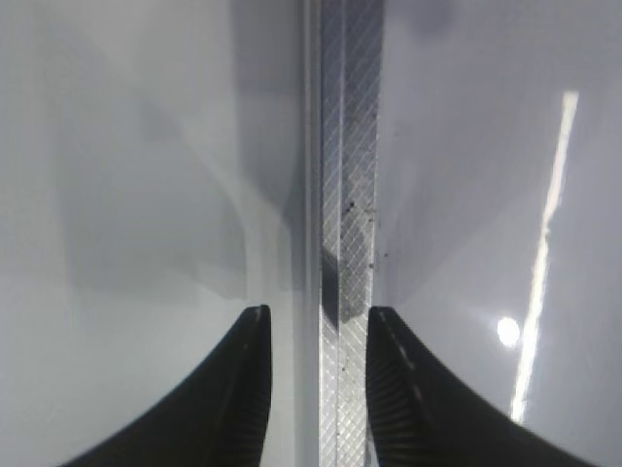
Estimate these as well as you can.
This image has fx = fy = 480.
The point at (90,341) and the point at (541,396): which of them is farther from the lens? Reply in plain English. Of the point at (90,341) and the point at (541,396), the camera is farther from the point at (541,396).
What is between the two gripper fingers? Part of a vertical strip
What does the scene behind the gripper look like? It shows smooth, plain grey panels with a textured vertical strip running between them.
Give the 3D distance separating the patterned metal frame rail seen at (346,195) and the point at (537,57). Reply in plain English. The real-world distance between the patterned metal frame rail seen at (346,195) and the point at (537,57) is approximately 6.4 cm.
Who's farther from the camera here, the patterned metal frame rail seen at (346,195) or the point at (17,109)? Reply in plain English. Of the patterned metal frame rail seen at (346,195) and the point at (17,109), the one farther from the camera is the patterned metal frame rail seen at (346,195).
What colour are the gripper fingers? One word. Black
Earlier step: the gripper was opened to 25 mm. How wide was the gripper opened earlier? The gripper was opened to 25 mm.
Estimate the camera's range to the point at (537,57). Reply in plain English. The point at (537,57) is at a depth of 13.0 cm.
